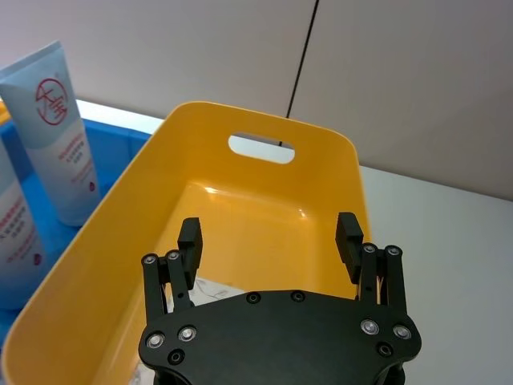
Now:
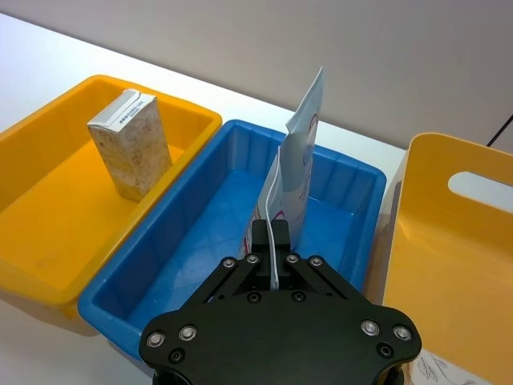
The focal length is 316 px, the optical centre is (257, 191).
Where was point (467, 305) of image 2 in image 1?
[250, 241]
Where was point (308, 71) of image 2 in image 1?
[122, 67]
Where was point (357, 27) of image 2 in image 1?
[147, 24]
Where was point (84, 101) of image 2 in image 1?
out of view
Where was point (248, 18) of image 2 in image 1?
[53, 19]
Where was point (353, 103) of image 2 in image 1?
[169, 93]
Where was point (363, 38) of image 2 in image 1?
[155, 34]
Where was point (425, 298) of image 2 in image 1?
[213, 240]
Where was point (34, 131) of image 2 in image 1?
out of view
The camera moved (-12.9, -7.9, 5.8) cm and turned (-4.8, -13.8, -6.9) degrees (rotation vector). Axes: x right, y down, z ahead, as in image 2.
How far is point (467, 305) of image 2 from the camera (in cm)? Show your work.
Match in image 1: (250, 241)
Lens distortion: small
Corrected for the turn = (250, 241) rotated by (4.8, 13.8, 6.9) degrees = (322, 218)
Disparity in x = 322 - 467 = -145 px
Pixels from centre = 322 - 257 = 65 px
Depth = (focal length * move right - pixels from centre * move ahead) / disparity = (316 * (-12.9) - 65 * 5.8) / (-145) = (-4076.4 - 377) / (-145) = -4453.4 / (-145) = 30.7 cm
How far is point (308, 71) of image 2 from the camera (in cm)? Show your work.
Match in image 1: (122, 67)
Lens distortion: small
Corrected for the turn = (122, 67) rotated by (4.8, 13.8, 6.9) degrees = (218, 34)
Disparity in x = 218 - 308 = -90 px
Pixels from centre = 218 - 257 = -39 px
Depth = (focal length * move right - pixels from centre * move ahead) / disparity = (316 * (-12.9) - (-39) * 5.8) / (-90) = (-4076.4 - (-226.2)) / (-90) = -3850.2 / (-90) = 42.8 cm
